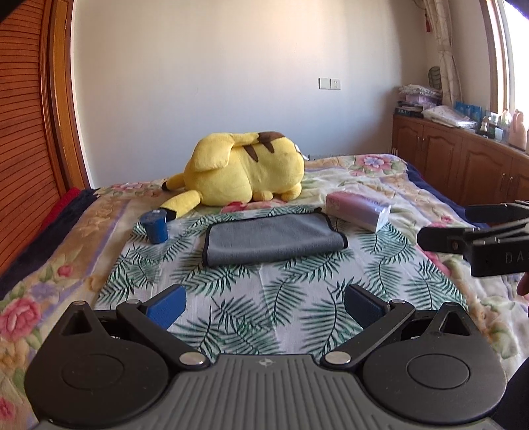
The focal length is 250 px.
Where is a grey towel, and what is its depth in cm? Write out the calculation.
Position in the image: (278, 237)
Edge pixels: (204, 247), (335, 231)
Apparent span = sqrt((335 - 204)**2 + (247 - 231)**2) = 132 px
Real span ~ 28.0 cm
Distance = focal length * real span / apparent span = 250 * 28.0 / 132 = 53.0 cm
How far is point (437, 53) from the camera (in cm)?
124.1
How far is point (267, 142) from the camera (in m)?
0.73
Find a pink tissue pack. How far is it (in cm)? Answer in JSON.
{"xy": [364, 212], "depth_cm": 54.7}
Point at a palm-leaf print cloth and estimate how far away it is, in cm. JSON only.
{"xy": [281, 306], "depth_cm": 36.9}
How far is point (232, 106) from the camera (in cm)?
151.0
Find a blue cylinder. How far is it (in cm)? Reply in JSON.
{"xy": [153, 221], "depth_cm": 50.5}
